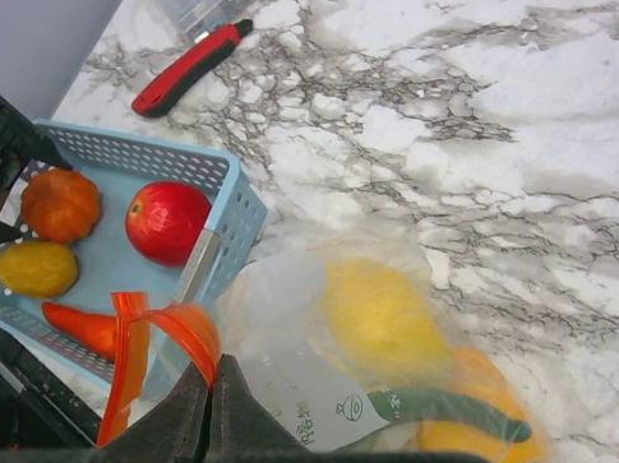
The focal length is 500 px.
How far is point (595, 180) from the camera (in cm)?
34.5
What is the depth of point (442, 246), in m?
0.381
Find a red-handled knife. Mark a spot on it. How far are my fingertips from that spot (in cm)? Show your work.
Where the fingertips would meet: at (216, 367), depth ≈ 14.9 cm
Red-handled knife: at (161, 95), depth ≈ 55.1 cm
Forward = object depth − fingertip depth = 55.1 − 14.9 = 40.2 cm
Right of the fingertips ≈ -7.7 cm
Down from the fingertips ≈ -24.7 cm
Straight-line distance = √(forward² + right² + down²) = √(40.2² + (-7.7)² + (-24.7)²) = 47.8 cm
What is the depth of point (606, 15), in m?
0.373
